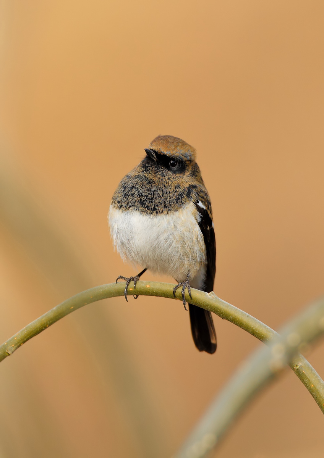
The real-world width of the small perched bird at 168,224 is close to 0.06 m.
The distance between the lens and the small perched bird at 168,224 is 0.36 m.
